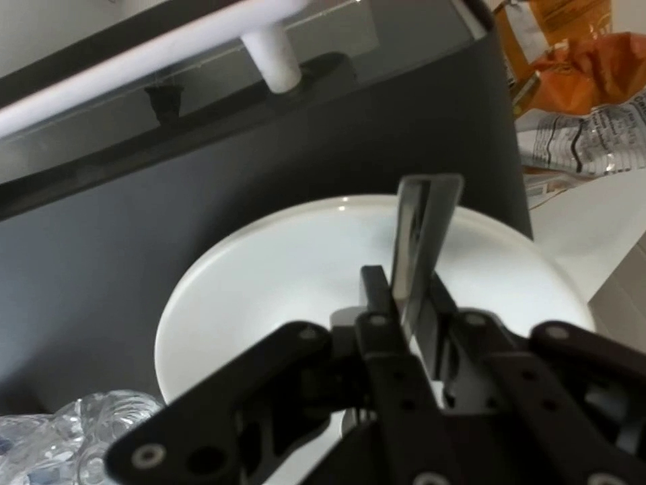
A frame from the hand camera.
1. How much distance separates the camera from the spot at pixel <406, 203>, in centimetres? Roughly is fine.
14 centimetres.
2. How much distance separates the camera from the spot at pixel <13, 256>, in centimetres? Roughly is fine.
19 centimetres.
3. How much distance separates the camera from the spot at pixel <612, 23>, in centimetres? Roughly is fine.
33 centimetres.
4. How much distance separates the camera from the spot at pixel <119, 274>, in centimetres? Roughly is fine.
20 centimetres.
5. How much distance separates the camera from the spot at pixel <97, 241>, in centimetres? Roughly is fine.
19 centimetres.
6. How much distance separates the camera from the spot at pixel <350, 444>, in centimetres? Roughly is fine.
9 centimetres.
